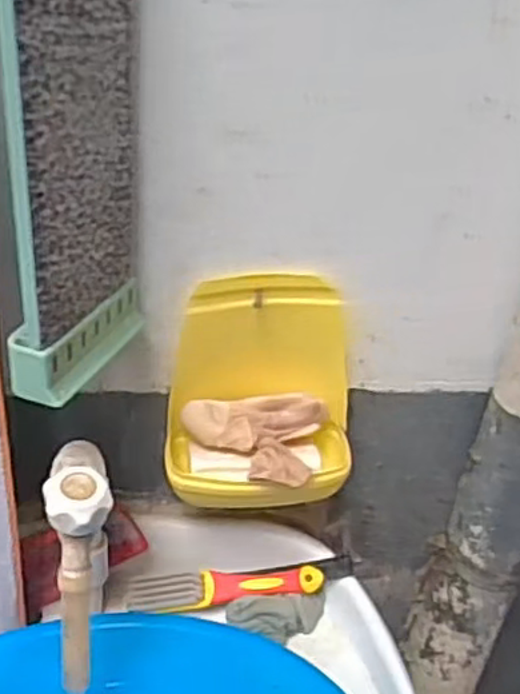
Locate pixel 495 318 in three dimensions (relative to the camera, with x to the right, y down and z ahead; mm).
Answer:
(181, -20, 660)

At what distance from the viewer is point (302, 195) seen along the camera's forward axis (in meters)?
0.603

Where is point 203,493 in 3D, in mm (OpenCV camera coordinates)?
(-43, 112, 628)

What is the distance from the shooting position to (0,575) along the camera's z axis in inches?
24.55

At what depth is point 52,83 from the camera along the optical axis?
1.455 feet

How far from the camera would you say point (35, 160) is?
17.67 inches

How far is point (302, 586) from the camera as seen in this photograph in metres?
0.693

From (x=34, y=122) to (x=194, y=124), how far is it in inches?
5.74

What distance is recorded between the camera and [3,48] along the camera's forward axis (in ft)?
1.369

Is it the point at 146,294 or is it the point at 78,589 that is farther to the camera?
the point at 146,294

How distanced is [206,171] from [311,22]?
0.372 feet

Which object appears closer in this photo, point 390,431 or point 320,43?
point 320,43

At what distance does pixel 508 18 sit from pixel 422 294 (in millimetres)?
194

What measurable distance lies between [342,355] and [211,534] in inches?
7.99

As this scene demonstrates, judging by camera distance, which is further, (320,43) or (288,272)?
(288,272)

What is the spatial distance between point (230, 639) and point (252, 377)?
214 millimetres

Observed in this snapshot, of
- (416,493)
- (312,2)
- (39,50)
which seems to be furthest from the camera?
(416,493)

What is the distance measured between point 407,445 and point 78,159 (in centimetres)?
39.3

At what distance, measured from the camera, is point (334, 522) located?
766 millimetres

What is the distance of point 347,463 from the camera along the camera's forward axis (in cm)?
66.2

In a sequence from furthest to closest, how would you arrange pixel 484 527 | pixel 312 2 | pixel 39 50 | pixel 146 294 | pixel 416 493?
pixel 416 493 > pixel 484 527 > pixel 146 294 > pixel 312 2 > pixel 39 50

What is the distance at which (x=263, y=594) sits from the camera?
2.265ft

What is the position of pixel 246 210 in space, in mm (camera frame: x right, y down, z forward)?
(-10, -95, 603)
